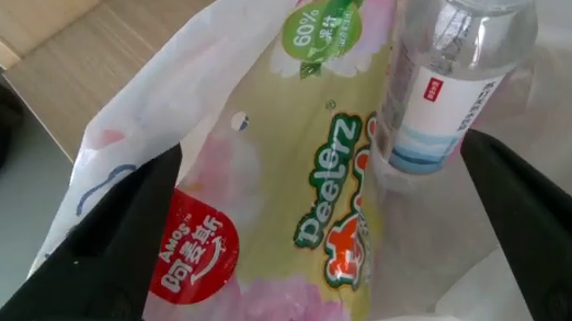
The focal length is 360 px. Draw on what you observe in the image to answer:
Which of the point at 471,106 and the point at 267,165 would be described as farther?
the point at 471,106

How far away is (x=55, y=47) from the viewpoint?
383 mm

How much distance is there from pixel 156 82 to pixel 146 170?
0.028 metres

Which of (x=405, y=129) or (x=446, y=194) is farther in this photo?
(x=446, y=194)

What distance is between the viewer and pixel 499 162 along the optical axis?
0.098 metres

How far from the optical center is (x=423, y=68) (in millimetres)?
153

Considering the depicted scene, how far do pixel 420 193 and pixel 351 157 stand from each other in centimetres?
15.3

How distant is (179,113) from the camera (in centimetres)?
11.2

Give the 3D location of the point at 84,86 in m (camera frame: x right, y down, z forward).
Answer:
(-0.201, -0.074, 0.355)

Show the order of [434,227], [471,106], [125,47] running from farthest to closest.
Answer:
[125,47], [434,227], [471,106]

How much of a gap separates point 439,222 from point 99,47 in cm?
36.6

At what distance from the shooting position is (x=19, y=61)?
382 millimetres

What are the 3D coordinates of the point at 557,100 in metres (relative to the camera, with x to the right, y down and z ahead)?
(0.215, -0.048, 0.277)

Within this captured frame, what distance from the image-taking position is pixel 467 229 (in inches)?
9.51

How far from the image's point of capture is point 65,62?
37.1 cm

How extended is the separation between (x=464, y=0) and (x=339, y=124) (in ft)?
0.197

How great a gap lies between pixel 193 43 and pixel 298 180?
5.8cm

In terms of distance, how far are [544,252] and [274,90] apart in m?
0.093

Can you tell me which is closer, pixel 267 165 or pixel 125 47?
pixel 267 165

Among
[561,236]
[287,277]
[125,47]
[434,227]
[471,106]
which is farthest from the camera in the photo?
[125,47]

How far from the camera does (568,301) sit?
0.237ft

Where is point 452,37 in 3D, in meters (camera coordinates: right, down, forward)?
(0.064, -0.047, 0.135)

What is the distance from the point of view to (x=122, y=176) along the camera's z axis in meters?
0.094
